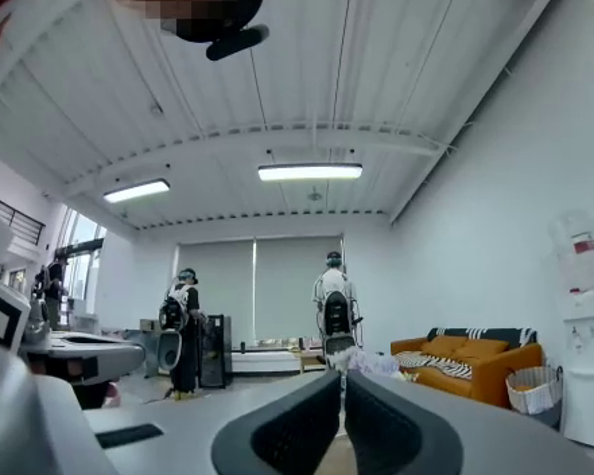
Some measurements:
Operator: Find an orange sofa and give the pixel.
Robot: <474, 351>
